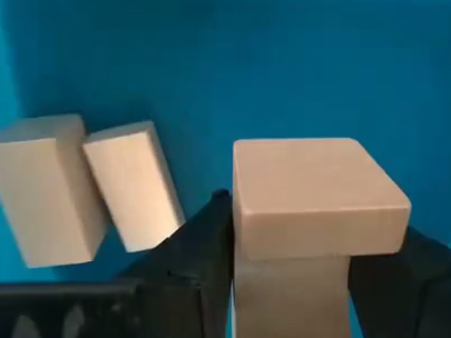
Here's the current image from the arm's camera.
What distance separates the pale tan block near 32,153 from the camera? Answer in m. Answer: 0.137 m
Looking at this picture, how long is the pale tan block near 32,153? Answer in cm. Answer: 6.3 cm
